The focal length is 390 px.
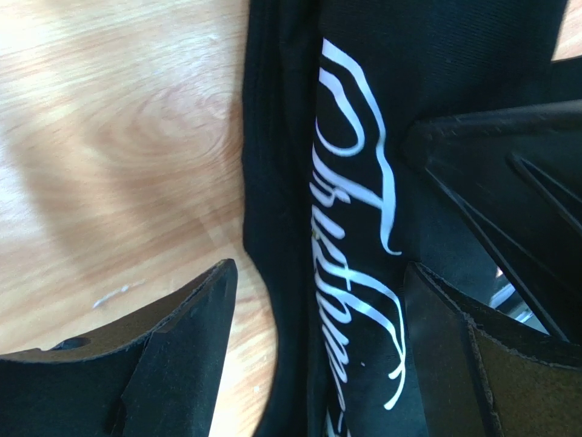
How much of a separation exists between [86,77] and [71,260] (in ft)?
0.195

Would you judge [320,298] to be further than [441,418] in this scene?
Yes

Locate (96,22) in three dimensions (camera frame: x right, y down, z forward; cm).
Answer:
(-5.7, -5.8, 12.0)

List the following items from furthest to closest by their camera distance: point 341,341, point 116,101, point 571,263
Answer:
point 341,341
point 116,101
point 571,263

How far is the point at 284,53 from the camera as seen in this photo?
14.3 centimetres

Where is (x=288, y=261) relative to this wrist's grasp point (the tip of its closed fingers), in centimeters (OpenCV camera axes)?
(-1.2, -0.2, 2.4)

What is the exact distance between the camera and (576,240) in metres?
0.091

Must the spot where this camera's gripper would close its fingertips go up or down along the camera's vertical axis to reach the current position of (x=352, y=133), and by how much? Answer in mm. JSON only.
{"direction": "up", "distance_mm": 47}

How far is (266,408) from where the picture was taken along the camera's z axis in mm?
198

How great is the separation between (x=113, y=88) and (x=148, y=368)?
0.296 feet

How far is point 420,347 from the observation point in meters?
0.122

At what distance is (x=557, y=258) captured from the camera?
0.097m

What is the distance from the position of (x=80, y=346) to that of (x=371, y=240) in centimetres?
9.4

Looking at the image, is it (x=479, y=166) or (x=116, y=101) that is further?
(x=116, y=101)

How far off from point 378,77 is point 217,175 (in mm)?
69

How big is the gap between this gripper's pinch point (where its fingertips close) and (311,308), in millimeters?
39

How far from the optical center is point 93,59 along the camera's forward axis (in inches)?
4.83

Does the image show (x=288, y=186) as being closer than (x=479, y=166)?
No

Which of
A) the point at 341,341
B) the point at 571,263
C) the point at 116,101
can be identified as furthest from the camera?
the point at 341,341

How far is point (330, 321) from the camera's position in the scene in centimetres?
16.0

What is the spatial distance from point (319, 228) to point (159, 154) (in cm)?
6.2

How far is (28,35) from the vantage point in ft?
0.377

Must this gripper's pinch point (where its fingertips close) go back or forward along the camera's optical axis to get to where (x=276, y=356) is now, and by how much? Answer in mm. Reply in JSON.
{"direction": "forward", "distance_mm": 42}

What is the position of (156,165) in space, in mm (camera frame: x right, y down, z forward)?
(-46, -18, 140)

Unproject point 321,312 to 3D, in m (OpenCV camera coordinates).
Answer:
(0.013, 0.039, 0.163)

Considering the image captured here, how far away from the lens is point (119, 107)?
0.426 ft
